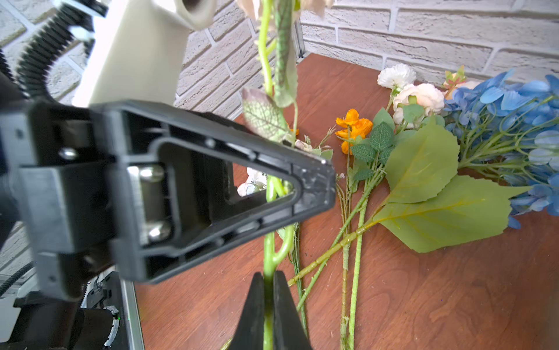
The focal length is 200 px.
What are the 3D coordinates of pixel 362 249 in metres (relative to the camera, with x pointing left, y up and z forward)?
(-0.141, -0.110, 0.293)

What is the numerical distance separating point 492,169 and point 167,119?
1.300ft

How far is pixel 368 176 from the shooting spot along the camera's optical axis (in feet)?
1.067

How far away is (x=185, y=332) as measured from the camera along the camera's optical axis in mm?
317

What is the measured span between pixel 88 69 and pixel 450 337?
37.9 cm

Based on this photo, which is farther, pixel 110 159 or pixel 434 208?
pixel 434 208

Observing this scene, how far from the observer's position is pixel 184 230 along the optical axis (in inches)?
3.12

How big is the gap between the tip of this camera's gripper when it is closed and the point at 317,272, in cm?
22.6

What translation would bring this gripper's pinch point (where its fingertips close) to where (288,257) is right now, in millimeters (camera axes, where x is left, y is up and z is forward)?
(-35, -84, 228)

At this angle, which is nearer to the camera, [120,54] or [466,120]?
[120,54]

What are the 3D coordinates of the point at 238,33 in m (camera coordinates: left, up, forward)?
(0.081, 0.354, 0.539)

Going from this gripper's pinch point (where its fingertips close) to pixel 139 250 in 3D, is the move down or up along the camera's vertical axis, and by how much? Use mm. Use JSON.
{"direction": "up", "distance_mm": 24}

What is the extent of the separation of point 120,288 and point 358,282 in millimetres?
438

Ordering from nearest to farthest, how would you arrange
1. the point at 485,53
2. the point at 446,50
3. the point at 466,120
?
the point at 466,120 → the point at 485,53 → the point at 446,50

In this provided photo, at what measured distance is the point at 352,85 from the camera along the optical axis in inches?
18.90

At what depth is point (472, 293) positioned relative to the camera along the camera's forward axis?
231mm

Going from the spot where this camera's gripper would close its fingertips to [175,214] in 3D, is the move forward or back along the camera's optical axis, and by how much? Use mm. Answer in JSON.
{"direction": "back", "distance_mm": 18}

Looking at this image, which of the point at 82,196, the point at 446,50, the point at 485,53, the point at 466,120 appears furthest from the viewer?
the point at 446,50

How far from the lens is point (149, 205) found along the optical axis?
0.070 m

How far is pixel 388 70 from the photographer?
412 mm

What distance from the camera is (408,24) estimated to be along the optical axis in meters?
0.393

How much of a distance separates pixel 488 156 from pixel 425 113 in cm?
9.8

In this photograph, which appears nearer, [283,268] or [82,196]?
[82,196]

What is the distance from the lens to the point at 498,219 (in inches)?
7.68

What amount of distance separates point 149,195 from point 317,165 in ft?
0.197

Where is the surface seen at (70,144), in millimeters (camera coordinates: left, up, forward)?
(67, 8, 67)

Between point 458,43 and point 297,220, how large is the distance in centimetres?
49.1
